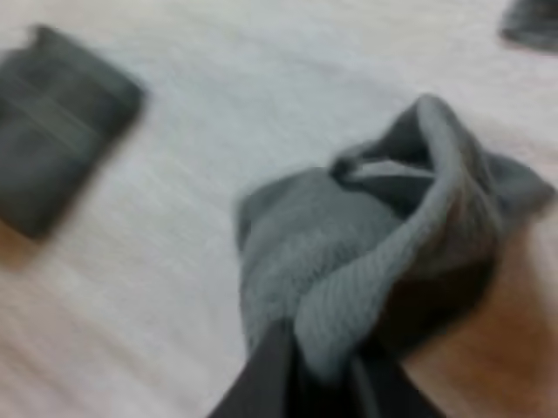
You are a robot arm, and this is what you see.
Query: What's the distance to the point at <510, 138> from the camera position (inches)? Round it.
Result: 13
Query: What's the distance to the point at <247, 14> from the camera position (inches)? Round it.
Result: 16
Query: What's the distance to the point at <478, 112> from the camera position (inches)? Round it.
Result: 13
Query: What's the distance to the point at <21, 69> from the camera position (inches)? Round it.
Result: 16
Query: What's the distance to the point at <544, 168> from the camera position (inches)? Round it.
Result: 13
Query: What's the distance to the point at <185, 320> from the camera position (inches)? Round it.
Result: 14
